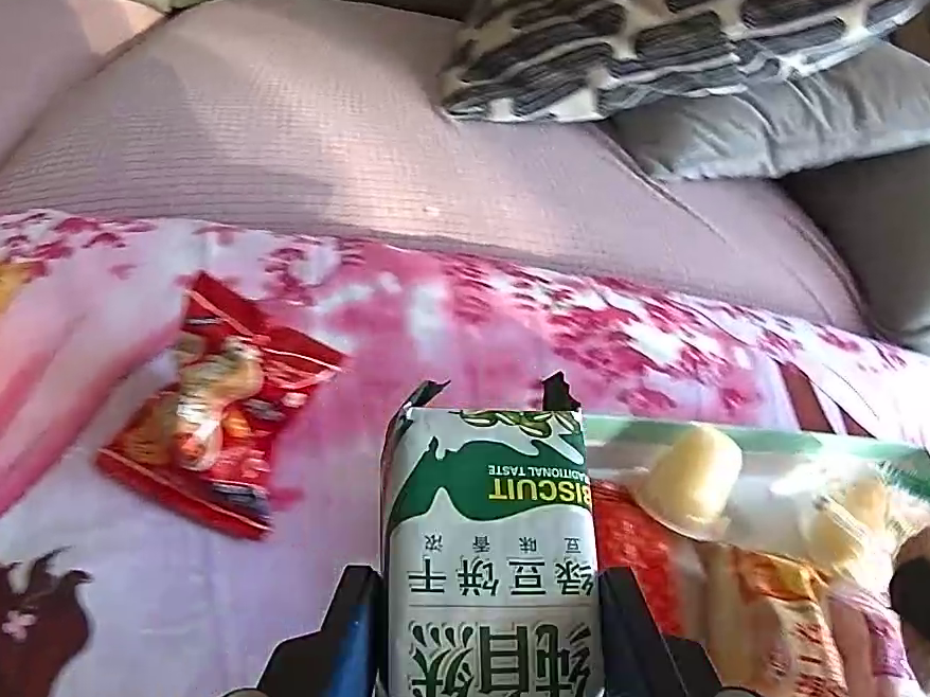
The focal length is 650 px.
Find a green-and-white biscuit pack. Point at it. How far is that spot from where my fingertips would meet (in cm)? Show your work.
Where the fingertips would meet: at (481, 587), depth ~ 13.1 cm
Green-and-white biscuit pack: at (492, 569), depth ~ 11.2 cm
Forward = object depth - fingertip depth = 11.2 - 13.1 = -1.9 cm
Right of the fingertips ~ 0.2 cm
Down from the fingertips ~ -0.8 cm
Total distance = sqrt(forward**2 + right**2 + down**2) = sqrt((-1.9)**2 + 0.2**2 + (-0.8)**2) = 2.1 cm
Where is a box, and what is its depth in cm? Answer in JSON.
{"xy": [855, 446], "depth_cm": 31.8}
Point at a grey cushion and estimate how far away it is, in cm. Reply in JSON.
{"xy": [803, 113], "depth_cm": 48.0}
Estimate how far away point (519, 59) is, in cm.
45.3
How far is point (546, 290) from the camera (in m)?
0.360
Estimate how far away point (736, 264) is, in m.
0.467
